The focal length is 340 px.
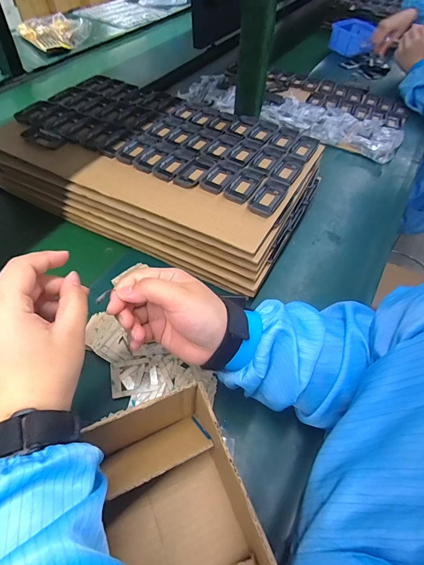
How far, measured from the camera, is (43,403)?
224 mm

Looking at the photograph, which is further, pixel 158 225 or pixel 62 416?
pixel 158 225

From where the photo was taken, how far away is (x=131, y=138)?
1.917 feet

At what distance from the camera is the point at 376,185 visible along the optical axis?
673 millimetres

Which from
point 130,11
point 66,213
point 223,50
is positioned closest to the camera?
point 66,213

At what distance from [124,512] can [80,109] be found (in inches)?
25.89

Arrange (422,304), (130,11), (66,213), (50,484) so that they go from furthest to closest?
(130,11)
(66,213)
(422,304)
(50,484)

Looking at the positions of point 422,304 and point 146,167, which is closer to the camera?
point 422,304

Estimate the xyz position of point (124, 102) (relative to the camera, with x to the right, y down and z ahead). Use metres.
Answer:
(-0.170, -0.352, 0.665)

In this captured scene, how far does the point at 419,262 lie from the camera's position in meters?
1.497

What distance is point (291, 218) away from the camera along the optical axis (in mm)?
526

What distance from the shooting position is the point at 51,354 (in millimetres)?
233

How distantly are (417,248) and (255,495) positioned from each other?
152.7cm

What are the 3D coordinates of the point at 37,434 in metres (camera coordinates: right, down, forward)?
(-0.109, 0.095, 0.212)

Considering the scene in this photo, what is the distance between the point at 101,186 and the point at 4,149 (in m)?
0.199

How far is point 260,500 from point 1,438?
251 millimetres

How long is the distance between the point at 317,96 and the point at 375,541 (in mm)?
930

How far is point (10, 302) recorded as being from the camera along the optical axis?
0.226 m

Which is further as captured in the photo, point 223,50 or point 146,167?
point 223,50

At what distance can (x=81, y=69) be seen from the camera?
110.4 cm

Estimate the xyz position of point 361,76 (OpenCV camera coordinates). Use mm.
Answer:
(428, -589, 972)

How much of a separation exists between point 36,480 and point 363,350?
1.003ft

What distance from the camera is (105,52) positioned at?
46.70 inches
